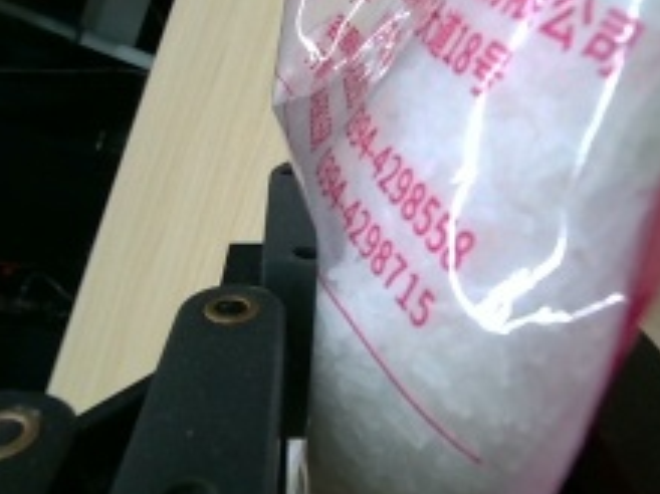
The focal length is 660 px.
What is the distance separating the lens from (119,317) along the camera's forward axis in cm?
45.3

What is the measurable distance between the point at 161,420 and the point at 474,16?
1.86 inches

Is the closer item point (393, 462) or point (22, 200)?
point (393, 462)

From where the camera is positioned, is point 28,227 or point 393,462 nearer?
point 393,462

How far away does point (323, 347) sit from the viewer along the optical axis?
0.077 meters

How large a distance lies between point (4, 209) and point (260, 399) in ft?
5.294

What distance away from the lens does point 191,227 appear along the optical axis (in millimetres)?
398

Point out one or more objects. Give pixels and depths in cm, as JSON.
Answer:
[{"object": "bag", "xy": [468, 155], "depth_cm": 5.9}]

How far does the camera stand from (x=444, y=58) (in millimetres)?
62

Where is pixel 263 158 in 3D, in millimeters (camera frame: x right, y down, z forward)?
(-36, -48, 348)

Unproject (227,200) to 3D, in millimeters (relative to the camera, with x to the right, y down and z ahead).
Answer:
(-58, -27, 370)

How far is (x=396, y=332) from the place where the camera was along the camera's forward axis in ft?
0.218

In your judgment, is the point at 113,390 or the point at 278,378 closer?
the point at 278,378

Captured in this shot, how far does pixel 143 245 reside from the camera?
44.7 cm

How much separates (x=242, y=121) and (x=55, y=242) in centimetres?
134.4

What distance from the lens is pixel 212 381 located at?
6.7 cm

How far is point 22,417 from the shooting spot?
64 millimetres
